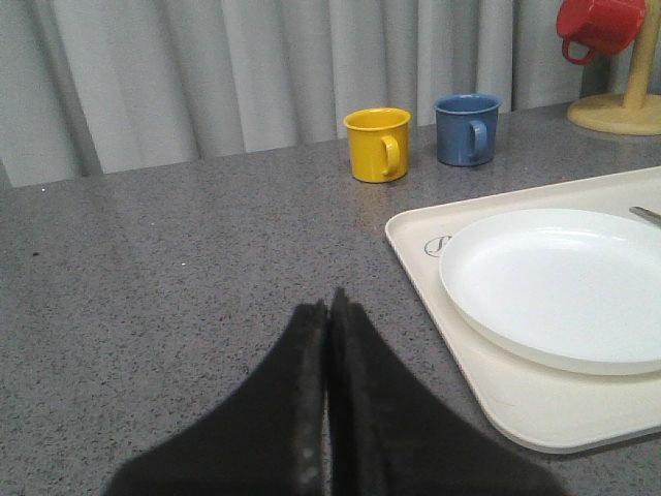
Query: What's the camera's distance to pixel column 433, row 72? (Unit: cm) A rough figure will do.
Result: 73 cm
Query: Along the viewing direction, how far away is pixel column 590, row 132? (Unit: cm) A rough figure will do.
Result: 67 cm
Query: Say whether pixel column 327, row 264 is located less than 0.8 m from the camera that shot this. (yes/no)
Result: yes
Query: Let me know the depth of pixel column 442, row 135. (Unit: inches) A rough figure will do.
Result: 24 in
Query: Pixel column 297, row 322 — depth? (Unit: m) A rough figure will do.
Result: 0.11 m
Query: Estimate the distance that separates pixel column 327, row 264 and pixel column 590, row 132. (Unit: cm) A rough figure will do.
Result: 43 cm
